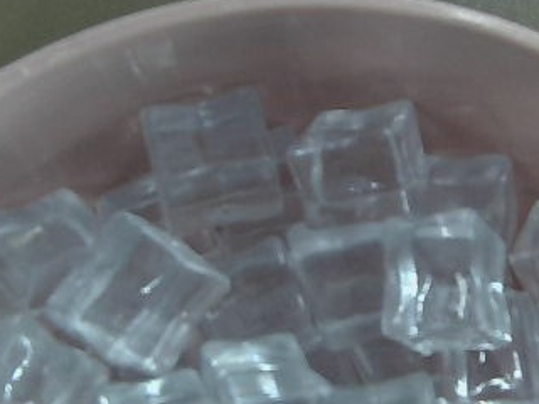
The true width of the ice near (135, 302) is 0.025 m.
